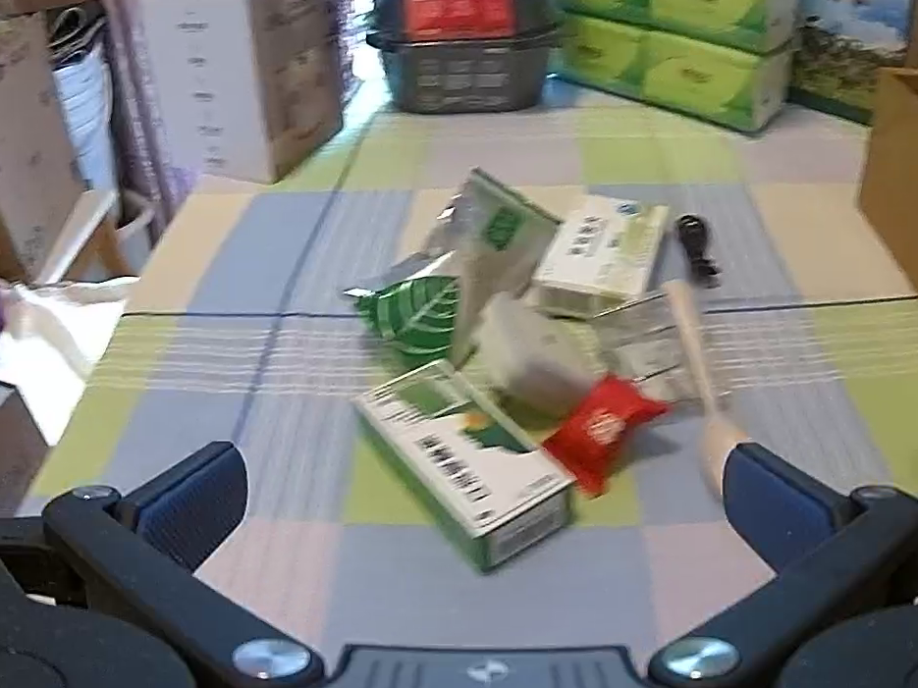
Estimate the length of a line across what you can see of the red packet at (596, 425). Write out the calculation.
Real size ≈ 3.4 cm
Endpoints: (574, 408), (625, 448)
Apparent size = √((625 - 574)² + (448 - 408)²) = 65 px
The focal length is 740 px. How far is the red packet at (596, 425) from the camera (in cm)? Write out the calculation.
Depth = focal length · real size / apparent size = 740 · 3.4 / 65 = 38.7 cm
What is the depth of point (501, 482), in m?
0.33
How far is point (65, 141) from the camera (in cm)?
130.5
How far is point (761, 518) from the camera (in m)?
0.12
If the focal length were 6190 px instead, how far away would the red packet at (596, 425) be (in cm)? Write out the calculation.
Depth = focal length · real size / apparent size = 6190 · 3.4 / 65 = 323.8 cm
